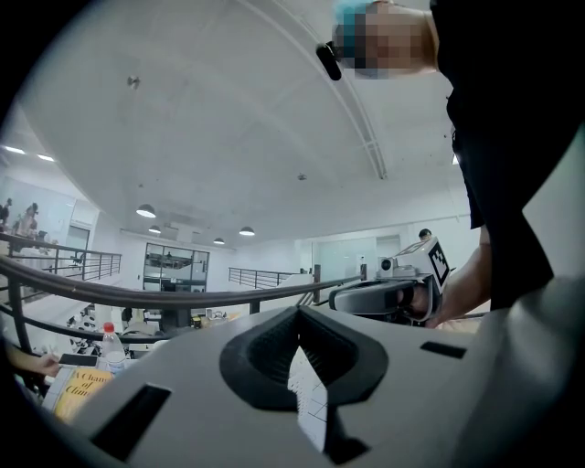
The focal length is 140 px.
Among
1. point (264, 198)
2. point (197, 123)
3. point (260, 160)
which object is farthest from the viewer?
point (264, 198)

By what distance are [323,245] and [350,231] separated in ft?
7.544

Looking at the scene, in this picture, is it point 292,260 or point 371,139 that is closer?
point 371,139

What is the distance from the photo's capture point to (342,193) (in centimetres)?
371.9

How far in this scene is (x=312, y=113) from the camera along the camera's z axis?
1.833m

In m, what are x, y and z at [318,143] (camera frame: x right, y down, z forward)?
(0.497, -1.848, 2.436)

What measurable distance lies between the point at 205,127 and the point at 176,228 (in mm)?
4492

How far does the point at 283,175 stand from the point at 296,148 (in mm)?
980

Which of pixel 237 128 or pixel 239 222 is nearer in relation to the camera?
pixel 237 128

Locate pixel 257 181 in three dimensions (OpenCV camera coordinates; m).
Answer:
(-1.036, -1.539, 3.716)

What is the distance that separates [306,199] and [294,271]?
252.3 cm

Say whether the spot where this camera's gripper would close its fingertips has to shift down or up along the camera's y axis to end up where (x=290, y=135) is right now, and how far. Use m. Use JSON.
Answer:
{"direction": "up", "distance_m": 1.959}

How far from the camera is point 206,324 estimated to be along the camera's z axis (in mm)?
6052

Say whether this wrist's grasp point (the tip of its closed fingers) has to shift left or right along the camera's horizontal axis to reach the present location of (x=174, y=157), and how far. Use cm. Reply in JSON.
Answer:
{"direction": "left", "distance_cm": 293.3}

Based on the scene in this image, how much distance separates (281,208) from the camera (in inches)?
193.97

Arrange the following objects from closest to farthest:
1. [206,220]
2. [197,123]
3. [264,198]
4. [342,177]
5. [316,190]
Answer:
[197,123] < [342,177] < [316,190] < [264,198] < [206,220]

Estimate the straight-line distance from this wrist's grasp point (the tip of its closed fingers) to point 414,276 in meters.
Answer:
0.156

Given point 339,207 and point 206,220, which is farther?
point 206,220

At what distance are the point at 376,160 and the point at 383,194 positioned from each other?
3.169 feet

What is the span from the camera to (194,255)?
18.148 ft

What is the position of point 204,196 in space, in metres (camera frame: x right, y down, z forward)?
(-3.089, -1.329, 4.199)

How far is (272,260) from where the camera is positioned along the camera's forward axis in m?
5.345

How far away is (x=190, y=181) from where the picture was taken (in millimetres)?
3388

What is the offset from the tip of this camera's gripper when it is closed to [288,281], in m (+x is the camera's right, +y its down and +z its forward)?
(-0.135, 1.070, 3.100)

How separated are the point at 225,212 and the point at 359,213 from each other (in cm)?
492.1

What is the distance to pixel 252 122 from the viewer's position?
2.005 meters

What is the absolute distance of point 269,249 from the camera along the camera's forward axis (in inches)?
216.30
